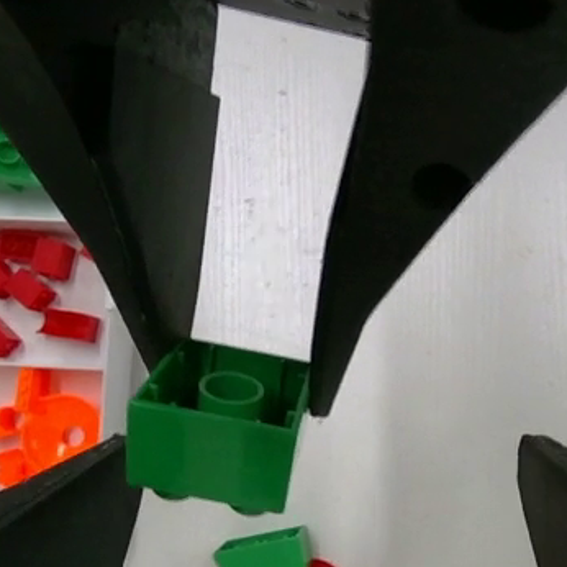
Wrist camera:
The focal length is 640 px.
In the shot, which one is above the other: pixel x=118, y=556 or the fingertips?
In the shot, the fingertips are above pixel x=118, y=556.
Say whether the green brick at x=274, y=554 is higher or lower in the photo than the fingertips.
In the photo, the green brick at x=274, y=554 appears lower than the fingertips.
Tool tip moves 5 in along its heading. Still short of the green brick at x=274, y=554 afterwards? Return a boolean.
false
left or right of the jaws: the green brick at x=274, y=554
Confirmed: left.
